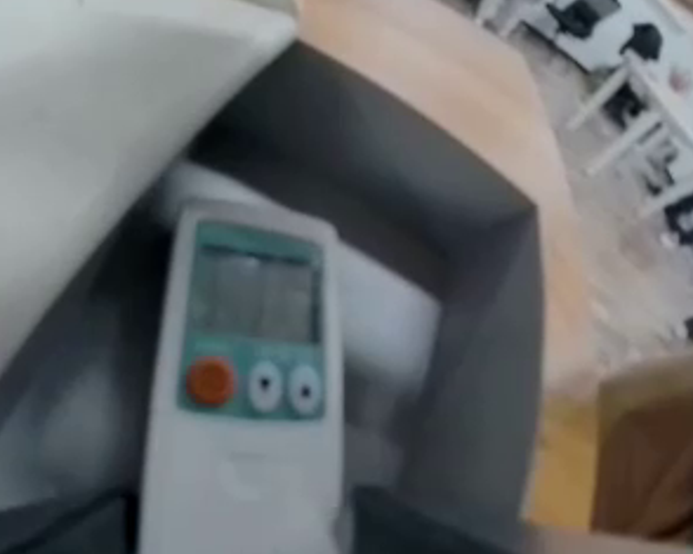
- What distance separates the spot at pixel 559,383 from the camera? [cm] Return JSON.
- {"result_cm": 21.2}
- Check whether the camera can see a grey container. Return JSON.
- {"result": true}
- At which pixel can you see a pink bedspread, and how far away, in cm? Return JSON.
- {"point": null, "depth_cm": null}
